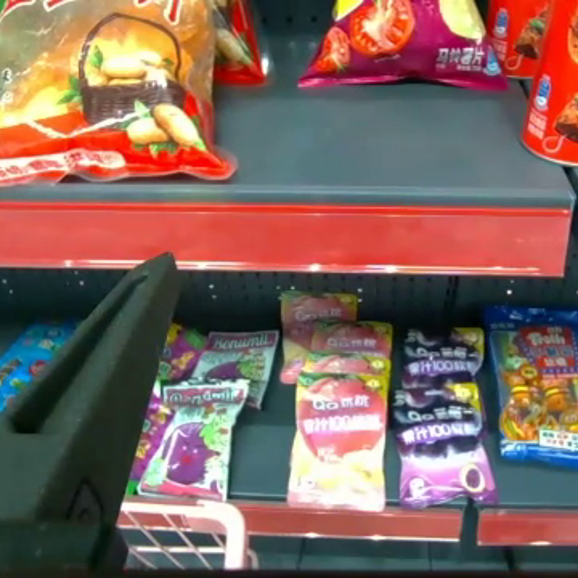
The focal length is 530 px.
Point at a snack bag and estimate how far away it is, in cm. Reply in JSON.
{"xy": [395, 39], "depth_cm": 39.7}
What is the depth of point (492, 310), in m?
0.740
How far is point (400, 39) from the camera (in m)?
0.396
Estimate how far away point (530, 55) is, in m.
0.426
